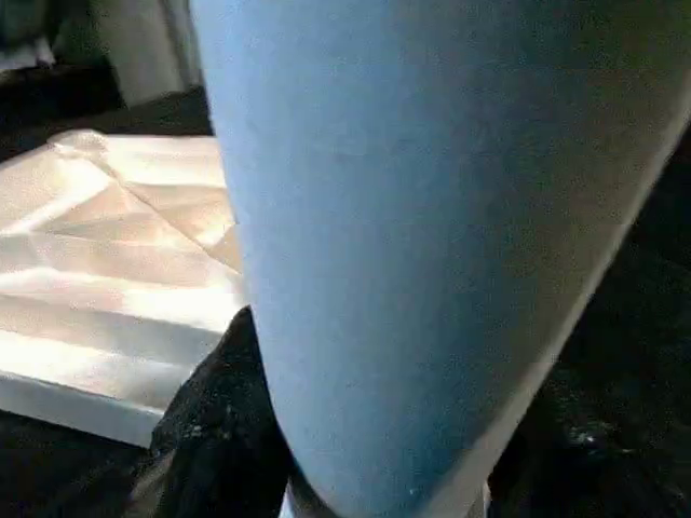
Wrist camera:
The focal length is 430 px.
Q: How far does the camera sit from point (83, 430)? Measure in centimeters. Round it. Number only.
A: 22
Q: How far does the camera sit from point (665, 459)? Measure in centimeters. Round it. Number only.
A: 21
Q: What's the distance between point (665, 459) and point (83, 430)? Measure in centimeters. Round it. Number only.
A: 29
